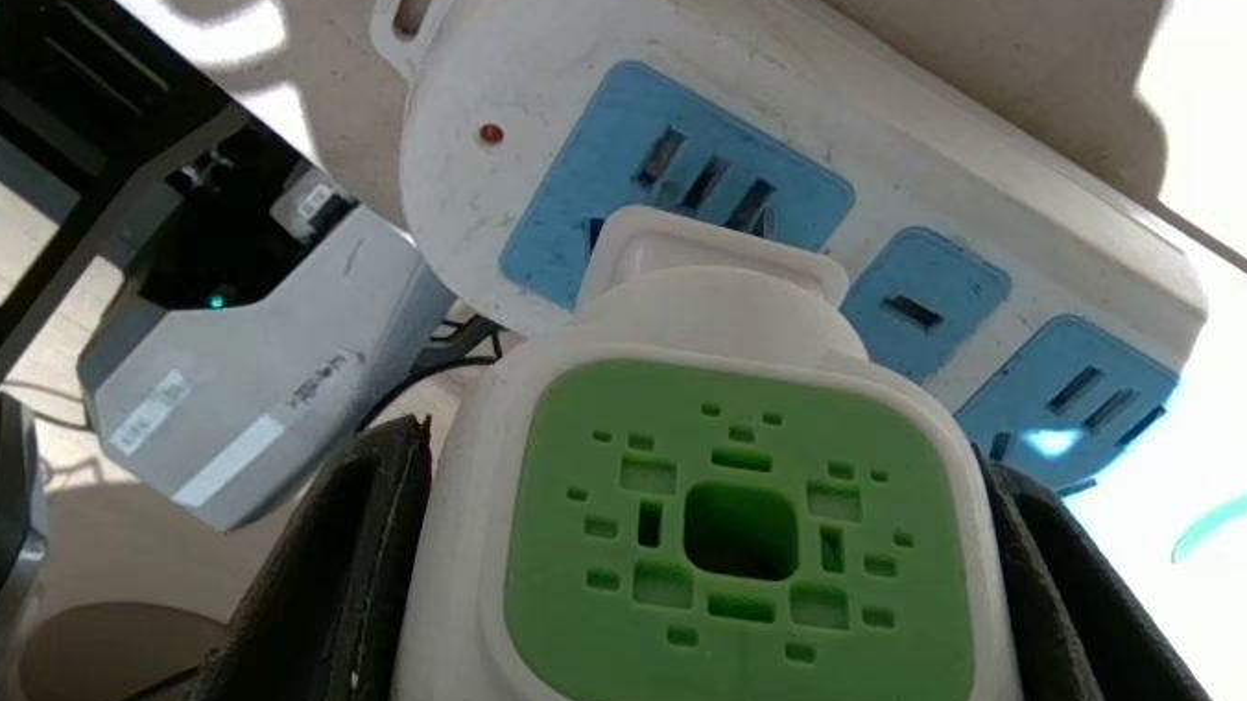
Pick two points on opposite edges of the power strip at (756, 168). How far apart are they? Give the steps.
Physical size ≈ 12.6 cm
Edges: (389, 60), (1202, 299)
Apparent size = √((1202 − 389)² + (299 − 60)²) = 847 px
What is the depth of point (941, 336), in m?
0.167
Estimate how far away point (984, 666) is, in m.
0.085
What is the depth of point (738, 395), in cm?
9.7
